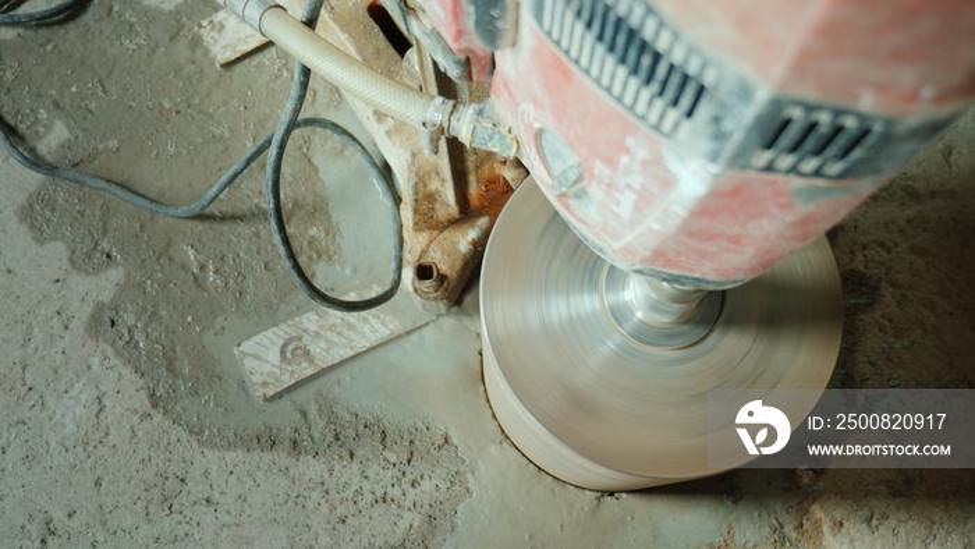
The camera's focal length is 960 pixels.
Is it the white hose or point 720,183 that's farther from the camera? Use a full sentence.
Given the white hose and point 720,183, the farther one from the lens is the white hose.

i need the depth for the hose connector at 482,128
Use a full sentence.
The estimated depth of the hose connector at 482,128 from the camera is 65.7 cm.

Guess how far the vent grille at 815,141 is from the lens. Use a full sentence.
The vent grille at 815,141 appears at a camera distance of 47.1 cm.

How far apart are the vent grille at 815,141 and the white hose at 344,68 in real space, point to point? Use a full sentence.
Going straight from the vent grille at 815,141 to the white hose at 344,68 covers 39.2 cm.

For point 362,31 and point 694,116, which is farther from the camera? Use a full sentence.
When point 362,31 and point 694,116 are compared by camera distance, the farther is point 362,31.

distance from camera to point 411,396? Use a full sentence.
As far as I can tell, point 411,396 is 108.1 cm from the camera.

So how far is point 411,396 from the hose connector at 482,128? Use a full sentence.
The estimated distance from the hose connector at 482,128 to point 411,396 is 49.2 cm.

